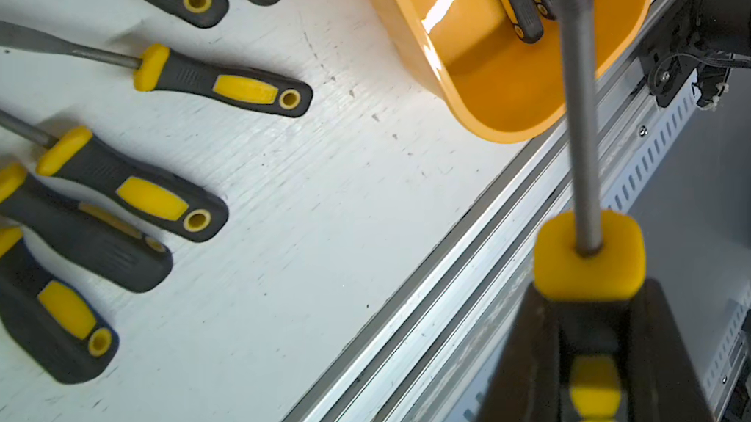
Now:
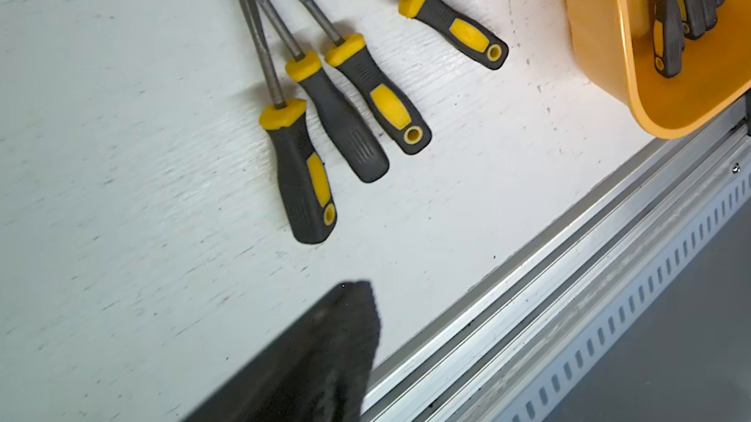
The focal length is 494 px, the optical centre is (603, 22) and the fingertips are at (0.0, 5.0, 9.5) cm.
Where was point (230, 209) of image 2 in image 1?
out of view
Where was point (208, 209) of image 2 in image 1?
out of view
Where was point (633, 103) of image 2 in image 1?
[462, 118]
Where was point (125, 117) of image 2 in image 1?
out of view
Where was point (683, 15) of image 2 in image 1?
out of view
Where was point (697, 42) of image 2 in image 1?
[556, 22]
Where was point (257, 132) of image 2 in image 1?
out of view
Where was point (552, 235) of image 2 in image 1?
[434, 264]
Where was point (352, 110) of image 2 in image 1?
[92, 218]
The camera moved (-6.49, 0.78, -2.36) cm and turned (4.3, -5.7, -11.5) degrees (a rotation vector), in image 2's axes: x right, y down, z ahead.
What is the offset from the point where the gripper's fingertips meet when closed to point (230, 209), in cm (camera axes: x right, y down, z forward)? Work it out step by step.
Match in image 1: out of view, so can't triangulate
Estimated depth ≈ 20.0 cm
Right of the camera ≈ -15.1 cm
Down from the camera ≈ 7.1 cm
From the fingertips = (right, down, depth) − fingertips = (-15.1, 7.1, 20.0) − (0.0, 5.0, 9.5) = (-15.1, 2.1, 10.5) cm
Between the fingers? no
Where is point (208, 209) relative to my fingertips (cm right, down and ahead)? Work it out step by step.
Match in image 1: out of view, so can't triangulate
Estimated depth ≈ 19.4 cm
Right of the camera ≈ -15.6 cm
Down from the camera ≈ 6.9 cm
From the fingertips = (right, down, depth) − fingertips = (-15.6, 6.9, 19.4) − (0.0, 5.0, 9.5) = (-15.6, 1.9, 9.9) cm
Between the fingers? no
